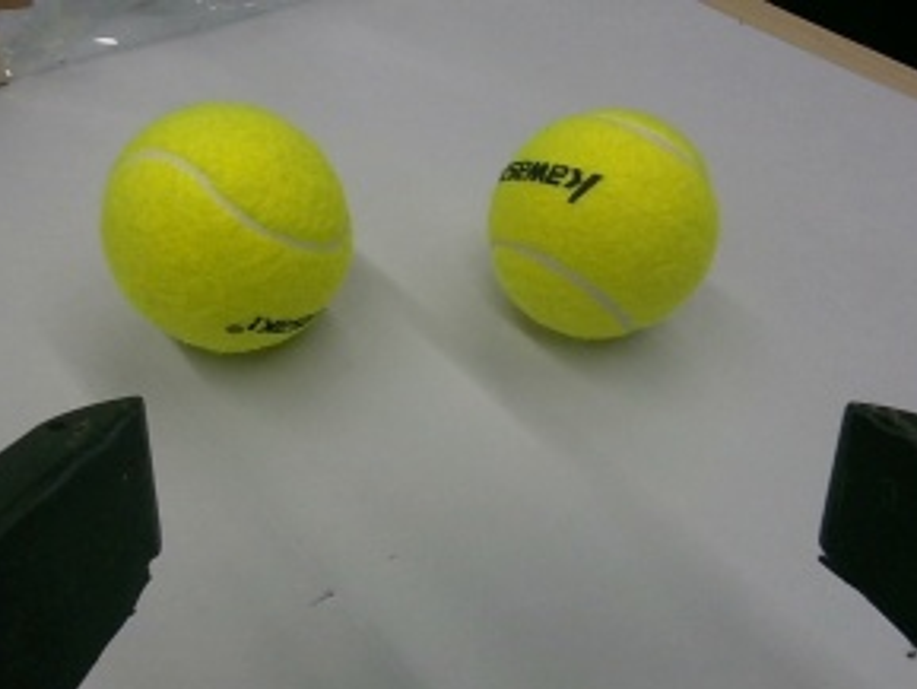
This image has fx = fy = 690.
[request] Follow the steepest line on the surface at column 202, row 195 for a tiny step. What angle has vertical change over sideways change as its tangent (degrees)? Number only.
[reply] 35
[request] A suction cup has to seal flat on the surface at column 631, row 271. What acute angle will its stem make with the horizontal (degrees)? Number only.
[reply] 17
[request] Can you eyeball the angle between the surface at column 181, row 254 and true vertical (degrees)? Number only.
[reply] 31
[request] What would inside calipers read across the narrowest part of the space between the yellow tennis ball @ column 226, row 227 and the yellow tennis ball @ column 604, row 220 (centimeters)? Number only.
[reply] 4.2
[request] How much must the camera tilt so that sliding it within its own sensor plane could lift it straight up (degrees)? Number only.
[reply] 48
